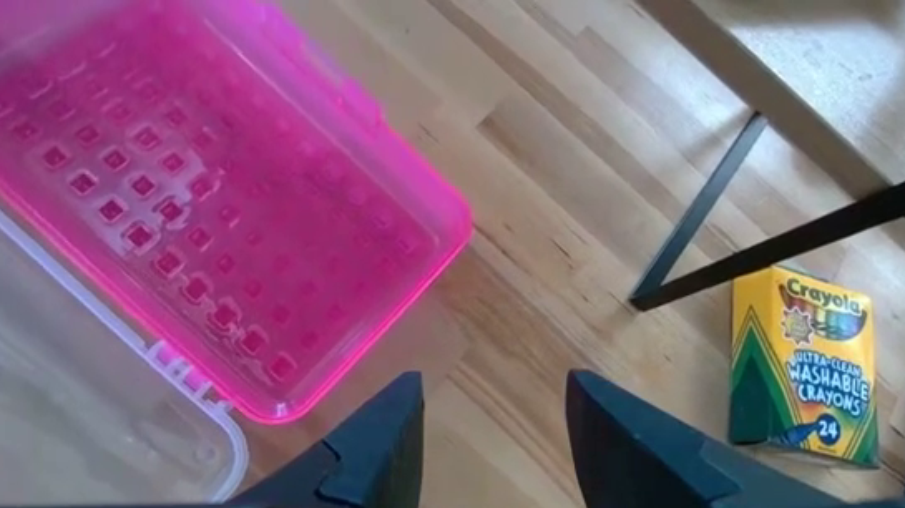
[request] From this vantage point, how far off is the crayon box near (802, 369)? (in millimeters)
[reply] 286 mm
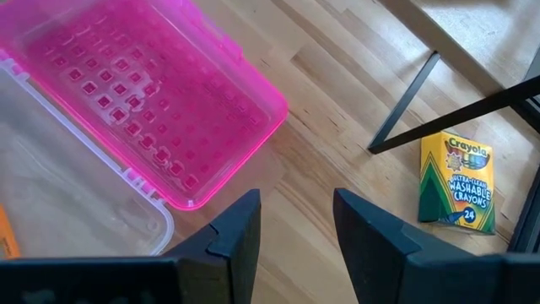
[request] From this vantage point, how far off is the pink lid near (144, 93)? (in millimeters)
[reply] 250 mm
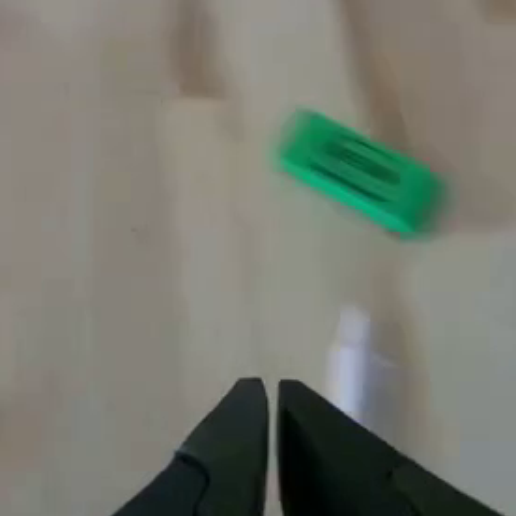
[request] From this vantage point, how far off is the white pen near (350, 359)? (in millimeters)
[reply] 155 mm
